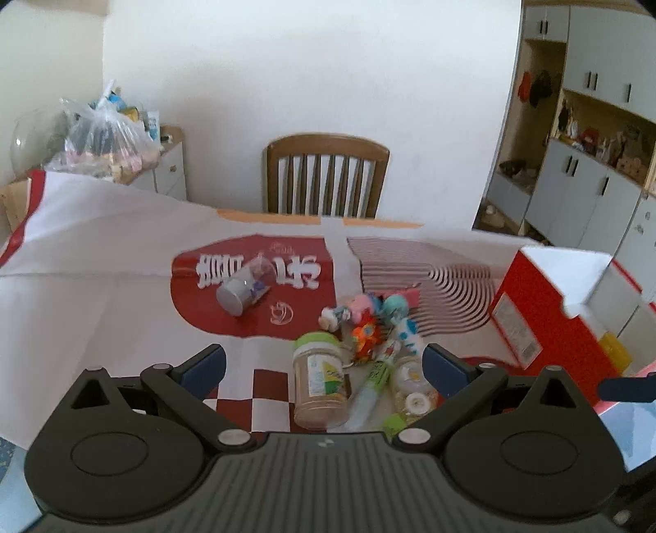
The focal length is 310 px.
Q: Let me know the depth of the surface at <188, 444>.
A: Around 5.4 centimetres.
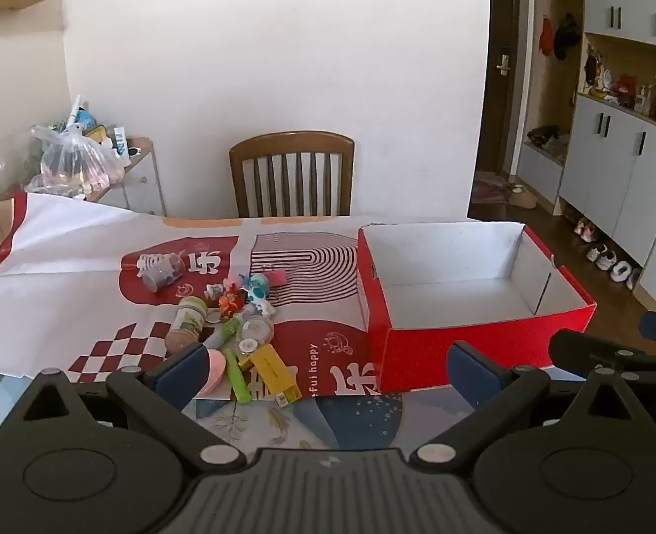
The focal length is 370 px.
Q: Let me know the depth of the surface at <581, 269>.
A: Around 186.4 centimetres.
